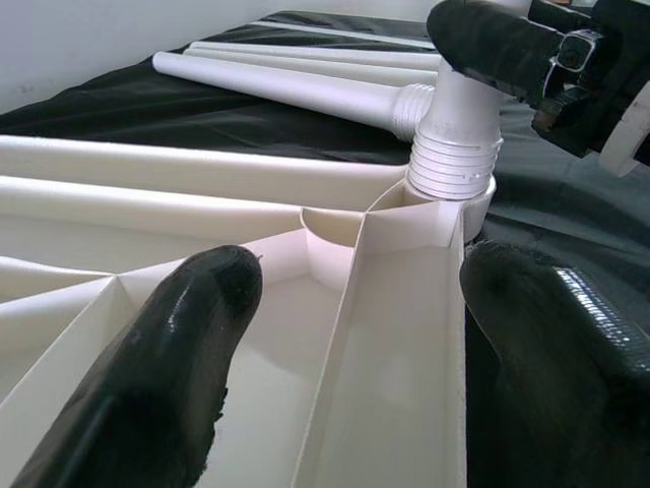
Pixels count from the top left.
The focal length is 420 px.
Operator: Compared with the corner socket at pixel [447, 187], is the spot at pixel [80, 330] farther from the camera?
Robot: Nope
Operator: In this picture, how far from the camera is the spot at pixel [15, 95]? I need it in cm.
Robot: Around 48.2 cm
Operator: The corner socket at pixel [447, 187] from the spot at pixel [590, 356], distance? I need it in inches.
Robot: Around 7.8 in
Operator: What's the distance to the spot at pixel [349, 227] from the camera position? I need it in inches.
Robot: Around 9.7 in
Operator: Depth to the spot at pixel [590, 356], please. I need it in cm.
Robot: Around 6.1 cm
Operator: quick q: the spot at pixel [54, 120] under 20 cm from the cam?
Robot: Nope
